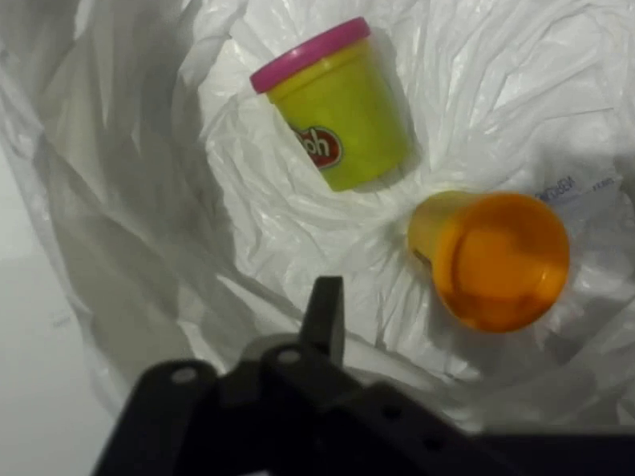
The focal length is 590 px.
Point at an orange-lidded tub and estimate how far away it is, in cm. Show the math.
Location: (499, 261)
Opposite edges: (484, 332), (491, 193)
Apparent span = √((491 − 484)² + (332 − 193)²) = 139 px
Actual span ≈ 4.8 cm
Distance = focal length × actual span ÷ apparent span = 590 × 4.8 ÷ 139 = 20.4 cm
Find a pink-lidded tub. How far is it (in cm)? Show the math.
Location: (350, 121)
Opposite edges: (303, 42), (372, 181)
Apparent span = √((372 − 303)² + (181 − 42)²) = 155 px
Actual span ≈ 5.6 cm
Distance = focal length × actual span ÷ apparent span = 590 × 5.6 ÷ 155 = 21.3 cm
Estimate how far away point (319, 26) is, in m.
0.247
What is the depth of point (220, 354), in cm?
22.5
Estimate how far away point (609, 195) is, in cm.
24.7
